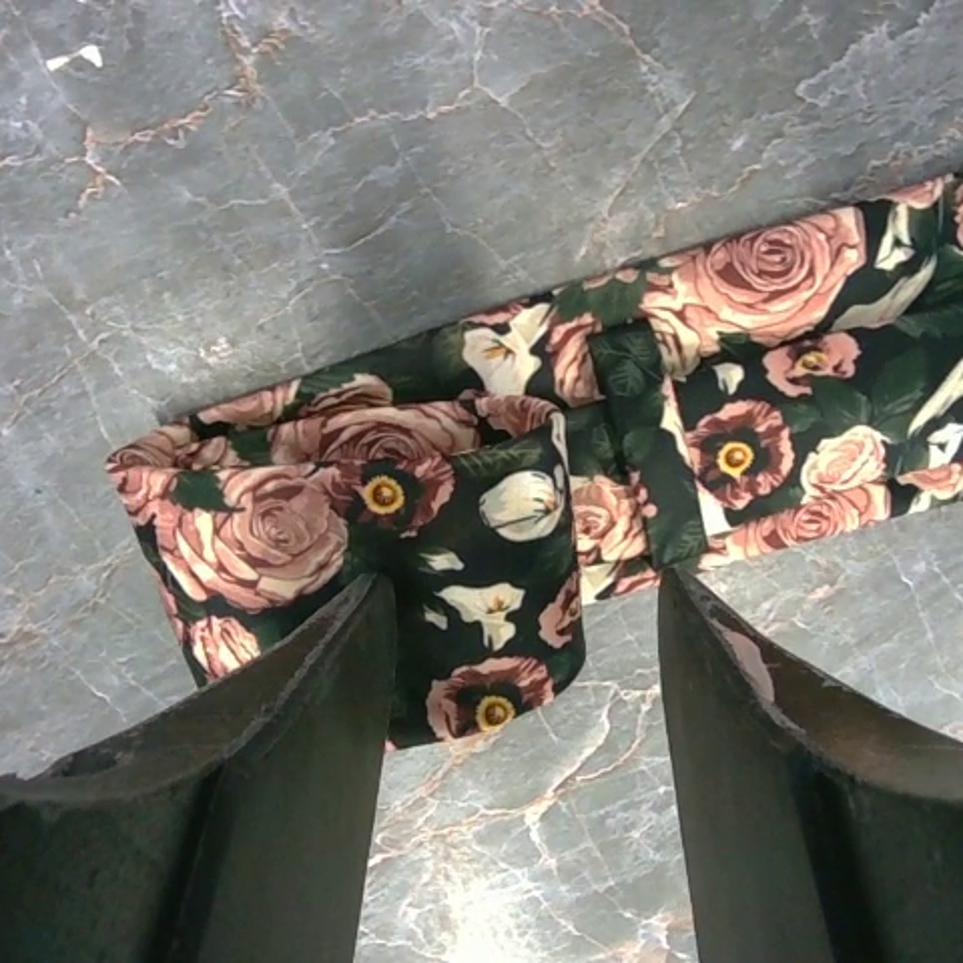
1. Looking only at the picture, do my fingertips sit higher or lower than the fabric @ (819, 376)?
lower
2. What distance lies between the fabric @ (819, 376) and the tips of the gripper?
0.072 m
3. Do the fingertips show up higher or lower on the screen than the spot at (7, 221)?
lower
